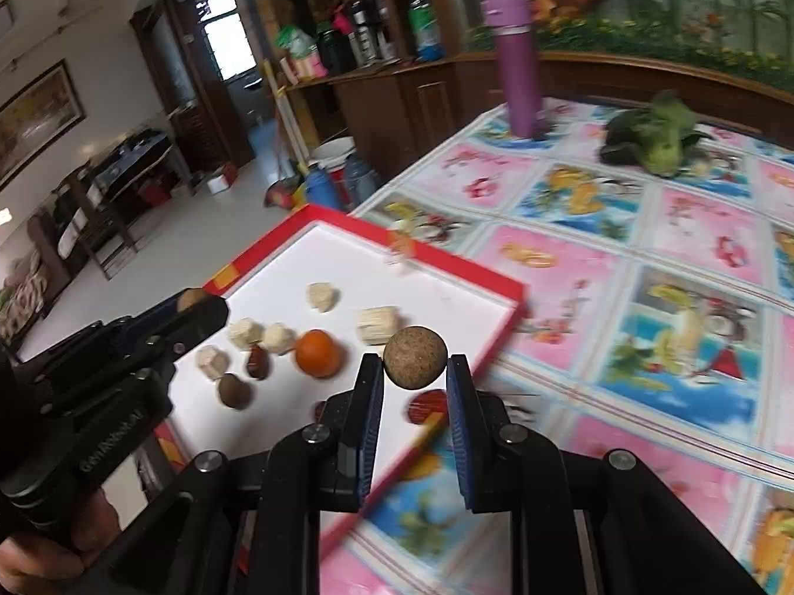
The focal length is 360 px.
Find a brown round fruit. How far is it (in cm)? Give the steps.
Location: (416, 354)
Opposite edges: (391, 380), (437, 334)
Apparent size = √((437 - 391)² + (380 - 334)²) = 65 px
Real size ≈ 2.2 cm
Distance = focal length × real size / apparent size = 360 × 2.2 / 65 = 12.2 cm
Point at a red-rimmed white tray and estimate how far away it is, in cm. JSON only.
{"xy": [465, 301], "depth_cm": 27.1}
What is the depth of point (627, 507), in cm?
5.0
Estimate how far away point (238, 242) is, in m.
1.99
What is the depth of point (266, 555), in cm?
4.2
